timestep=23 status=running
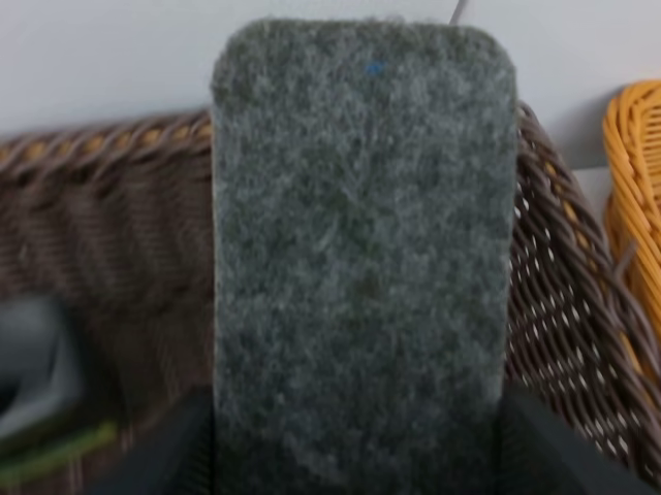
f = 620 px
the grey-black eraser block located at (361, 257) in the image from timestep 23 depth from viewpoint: 3.6 inches
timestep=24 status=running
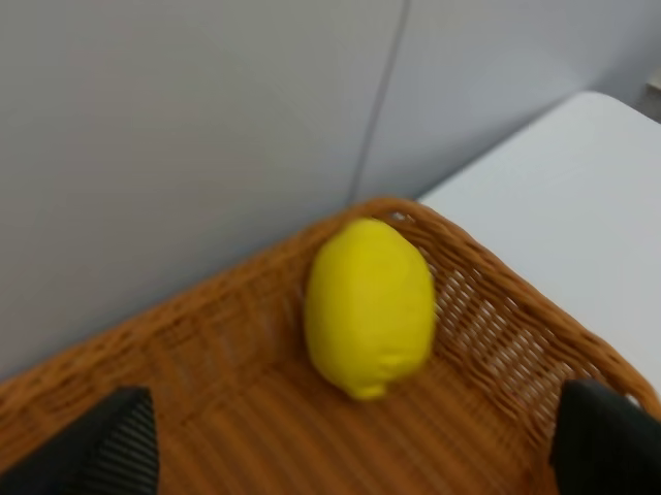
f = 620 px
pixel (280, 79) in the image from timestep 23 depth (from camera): 3.5 inches
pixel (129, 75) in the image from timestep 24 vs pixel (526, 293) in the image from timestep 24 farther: Pixel (526, 293) in the image from timestep 24
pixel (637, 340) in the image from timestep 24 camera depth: 16.2 inches
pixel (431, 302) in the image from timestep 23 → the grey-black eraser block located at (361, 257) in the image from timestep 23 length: 0.5 inches
